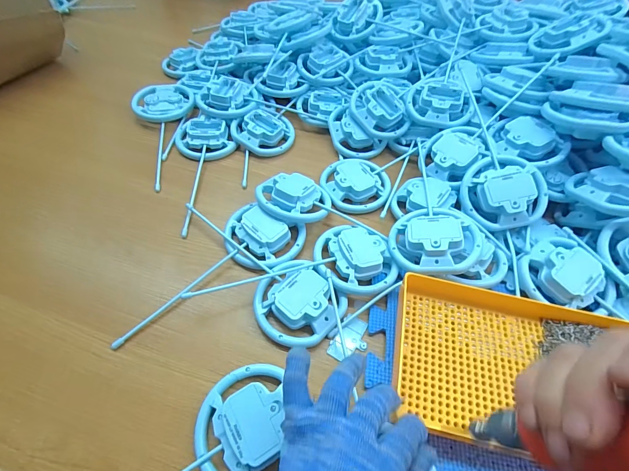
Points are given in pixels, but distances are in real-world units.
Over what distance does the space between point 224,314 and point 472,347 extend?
27.0cm

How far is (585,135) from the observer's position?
43.0 cm

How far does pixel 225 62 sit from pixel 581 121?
62.5 cm

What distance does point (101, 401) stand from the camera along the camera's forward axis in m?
0.31

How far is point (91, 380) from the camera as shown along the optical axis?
1.075 feet

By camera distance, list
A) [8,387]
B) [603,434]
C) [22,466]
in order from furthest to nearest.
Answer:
[8,387]
[22,466]
[603,434]

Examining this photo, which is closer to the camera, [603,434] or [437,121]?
[603,434]

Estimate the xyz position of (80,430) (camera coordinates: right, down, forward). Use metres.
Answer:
(-0.218, 0.182, 0.300)

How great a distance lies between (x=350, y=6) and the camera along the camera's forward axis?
0.66m

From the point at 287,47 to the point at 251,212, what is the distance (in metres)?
0.39

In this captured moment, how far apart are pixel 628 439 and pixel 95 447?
37.7cm

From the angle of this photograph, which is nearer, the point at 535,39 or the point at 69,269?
the point at 69,269

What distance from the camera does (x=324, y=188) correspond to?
0.48 m

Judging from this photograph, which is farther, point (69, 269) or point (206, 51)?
point (206, 51)

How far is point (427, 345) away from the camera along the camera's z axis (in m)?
0.34

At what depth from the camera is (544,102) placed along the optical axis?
1.551 ft

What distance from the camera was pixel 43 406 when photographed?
31.0 centimetres

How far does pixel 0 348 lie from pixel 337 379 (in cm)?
36.0

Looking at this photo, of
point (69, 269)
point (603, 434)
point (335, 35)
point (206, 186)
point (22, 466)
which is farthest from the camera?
point (335, 35)

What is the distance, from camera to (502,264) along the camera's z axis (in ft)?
1.31

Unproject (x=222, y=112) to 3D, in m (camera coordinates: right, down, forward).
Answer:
(-0.159, -0.213, 0.558)

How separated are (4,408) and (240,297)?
0.24 metres

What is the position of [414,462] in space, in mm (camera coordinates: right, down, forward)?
(66, 151, 214)
